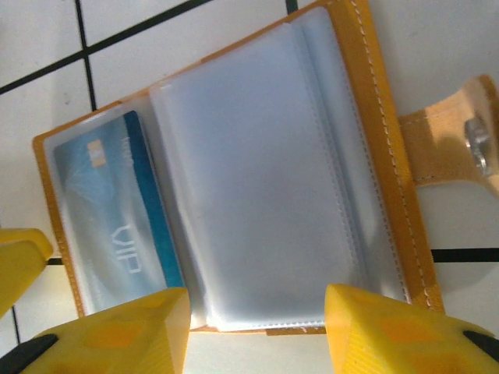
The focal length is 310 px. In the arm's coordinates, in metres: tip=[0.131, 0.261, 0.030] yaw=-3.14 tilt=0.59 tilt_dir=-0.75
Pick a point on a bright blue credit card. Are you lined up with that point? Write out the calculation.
Bright blue credit card: at (111, 200)
Spot straight below the gripper: (273, 288)
Error right in the image ≈ -0.072 m
Error up in the image ≈ 0.028 m
Image right, in the arm's axes = (cos(yaw), sin(yaw)) = (cos(-3.14), sin(-3.14)) = (-1.000, -0.002)
Image up, in the arm's axes = (-sin(yaw), cos(yaw)) = (0.002, -1.000)
Move = error right × image right + error up × image up = -0.072 × (-1.000, -0.002) + 0.028 × (0.002, -1.000) = (0.072, -0.028) m
Goal = tip + move = (0.131, 0.261) + (0.072, -0.028) = (0.203, 0.233) m
Distance to move = √(0.072² + (-0.028)²) = 0.077 m
Lined up (within 0.02 m)? 0.077 ≥ 0.02, so no
